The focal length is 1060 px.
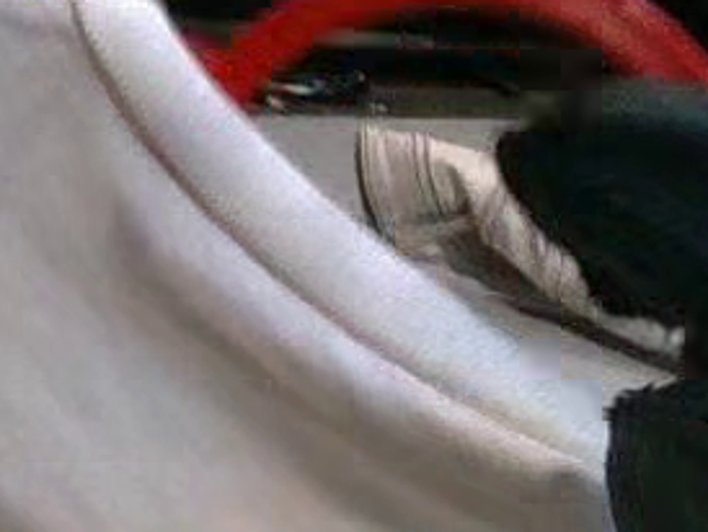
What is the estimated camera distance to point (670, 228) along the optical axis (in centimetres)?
12.3

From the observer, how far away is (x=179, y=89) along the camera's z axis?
130 mm

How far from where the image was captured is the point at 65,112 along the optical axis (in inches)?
5.47

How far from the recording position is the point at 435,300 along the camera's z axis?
0.12 metres

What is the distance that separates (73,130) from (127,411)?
0.04 m

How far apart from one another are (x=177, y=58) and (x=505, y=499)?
6.7cm

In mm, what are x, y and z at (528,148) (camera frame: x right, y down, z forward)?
(20, -14, 128)

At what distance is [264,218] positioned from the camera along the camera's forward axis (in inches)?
4.97

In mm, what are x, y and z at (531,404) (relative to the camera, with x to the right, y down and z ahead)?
(19, 16, 121)

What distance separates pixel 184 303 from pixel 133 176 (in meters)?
0.02

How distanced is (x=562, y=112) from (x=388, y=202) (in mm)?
495

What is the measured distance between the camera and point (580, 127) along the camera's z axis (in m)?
0.12

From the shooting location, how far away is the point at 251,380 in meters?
0.13

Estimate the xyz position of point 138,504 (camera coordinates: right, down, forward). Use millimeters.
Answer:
(-28, 31, 132)

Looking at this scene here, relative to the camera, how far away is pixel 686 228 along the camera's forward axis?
12.3 cm

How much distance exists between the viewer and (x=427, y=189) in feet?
2.01

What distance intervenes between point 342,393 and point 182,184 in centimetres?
3.3

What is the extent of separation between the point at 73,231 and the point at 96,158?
1.0 cm
